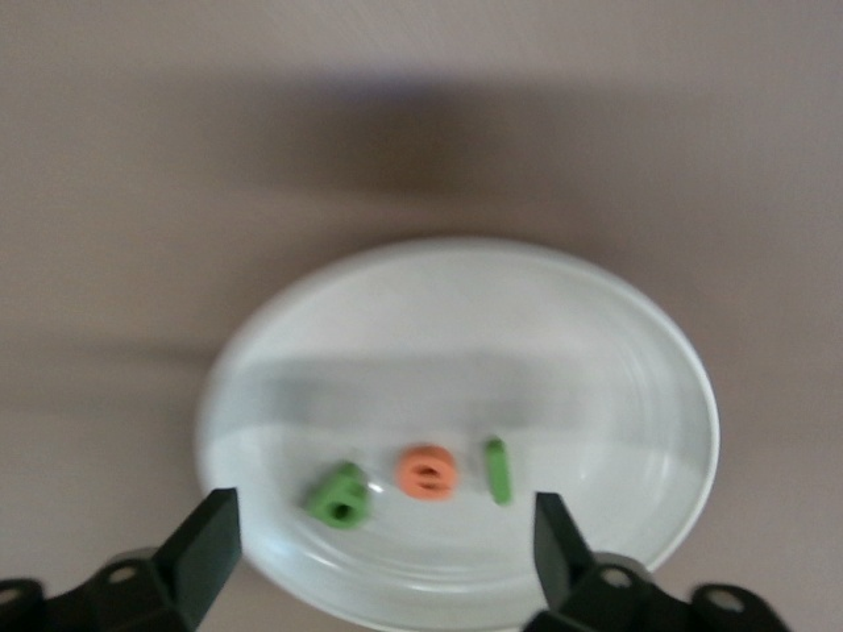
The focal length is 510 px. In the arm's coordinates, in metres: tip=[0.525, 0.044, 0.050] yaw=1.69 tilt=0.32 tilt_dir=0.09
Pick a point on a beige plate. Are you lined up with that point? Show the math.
Beige plate: at (462, 421)
Spot straight below the gripper: (397, 411)
Error right in the image ≈ 0.027 m
Error up in the image ≈ -0.005 m
Image right, in the arm's axes = (cos(yaw), sin(yaw)) = (cos(1.69), sin(1.69)) = (-0.119, 0.993)
Image up, in the arm's axes = (-sin(yaw), cos(yaw)) = (-0.993, -0.119)
Move = error right * image right + error up * image up = 0.027 * (-0.119, 0.993) + (-0.005) * (-0.993, -0.119) = (0.002, 0.027) m
New position = tip + move = (0.525, 0.044) + (0.002, 0.027) = (0.527, 0.071) m
Length of the move = sqrt(0.002^2 + 0.027^2) = 0.027 m
Lined up (within 0.02 m)? 0.027 >= 0.02, so no
